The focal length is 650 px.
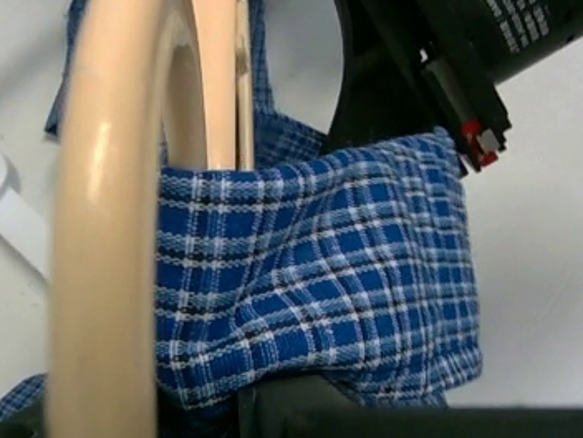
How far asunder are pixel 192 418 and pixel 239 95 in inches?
3.09

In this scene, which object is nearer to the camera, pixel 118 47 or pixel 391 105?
pixel 118 47

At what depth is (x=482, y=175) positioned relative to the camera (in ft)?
1.730

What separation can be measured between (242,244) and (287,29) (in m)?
0.501

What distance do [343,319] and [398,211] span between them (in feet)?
0.070

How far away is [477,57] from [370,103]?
0.156ft

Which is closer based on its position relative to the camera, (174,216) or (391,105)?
(174,216)

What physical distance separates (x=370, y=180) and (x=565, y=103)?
0.518 meters

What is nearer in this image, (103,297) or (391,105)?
(103,297)

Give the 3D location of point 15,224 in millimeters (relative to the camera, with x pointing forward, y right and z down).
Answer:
(443, -197, 4)

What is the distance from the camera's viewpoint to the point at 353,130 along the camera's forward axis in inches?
11.47

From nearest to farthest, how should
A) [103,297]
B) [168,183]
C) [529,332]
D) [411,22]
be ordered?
1. [103,297]
2. [168,183]
3. [411,22]
4. [529,332]

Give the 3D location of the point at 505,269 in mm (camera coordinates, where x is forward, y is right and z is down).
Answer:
(492, 158, 37)

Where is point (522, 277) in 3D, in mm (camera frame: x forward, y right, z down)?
(491, 170, 44)

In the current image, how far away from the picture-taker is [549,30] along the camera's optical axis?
269 mm

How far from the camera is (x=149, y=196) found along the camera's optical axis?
0.207 ft

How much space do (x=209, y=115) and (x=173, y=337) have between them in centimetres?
5.9

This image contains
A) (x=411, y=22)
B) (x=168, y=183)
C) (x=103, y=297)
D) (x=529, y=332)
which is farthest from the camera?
(x=529, y=332)

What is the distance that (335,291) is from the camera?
0.314 ft

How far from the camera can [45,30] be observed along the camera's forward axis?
536 millimetres

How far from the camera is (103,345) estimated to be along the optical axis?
0.177 feet

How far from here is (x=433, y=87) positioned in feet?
0.895

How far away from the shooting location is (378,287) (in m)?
0.099
